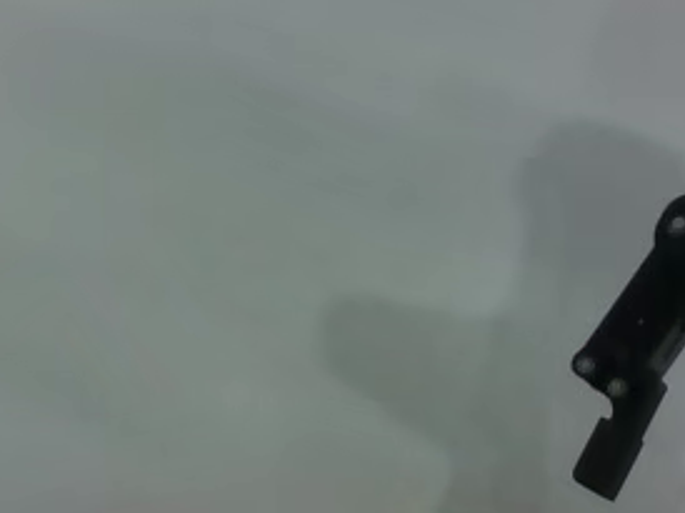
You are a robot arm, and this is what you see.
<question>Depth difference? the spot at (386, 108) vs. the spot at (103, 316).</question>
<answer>~14.7 centimeters</answer>
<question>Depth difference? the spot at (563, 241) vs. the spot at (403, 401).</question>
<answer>~9.5 centimeters</answer>
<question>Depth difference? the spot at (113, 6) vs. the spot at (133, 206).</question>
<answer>~11.6 centimeters</answer>
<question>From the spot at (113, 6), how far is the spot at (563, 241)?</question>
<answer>~21.4 centimeters</answer>
